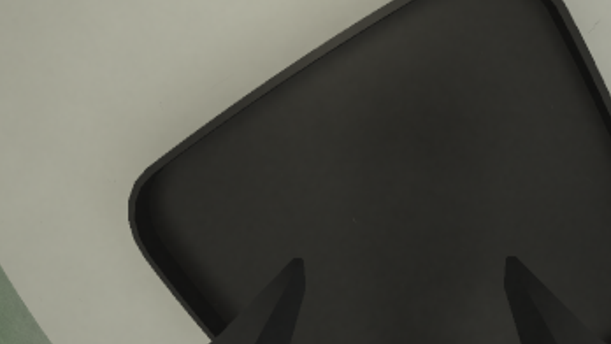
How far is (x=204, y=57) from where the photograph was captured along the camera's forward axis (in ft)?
0.858

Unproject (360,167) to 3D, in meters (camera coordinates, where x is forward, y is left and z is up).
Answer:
(0.259, -0.030, 0.002)

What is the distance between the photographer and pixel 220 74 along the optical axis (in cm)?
26.3

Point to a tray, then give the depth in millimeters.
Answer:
(418, 213), 260 millimeters

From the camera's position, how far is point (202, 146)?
27.5cm

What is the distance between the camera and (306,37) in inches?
9.69

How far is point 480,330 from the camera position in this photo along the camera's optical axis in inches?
10.87

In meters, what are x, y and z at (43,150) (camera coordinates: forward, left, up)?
(0.307, 0.188, 0.013)

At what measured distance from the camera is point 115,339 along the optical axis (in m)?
0.348

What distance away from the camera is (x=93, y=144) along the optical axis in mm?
296

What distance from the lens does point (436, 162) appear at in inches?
9.79
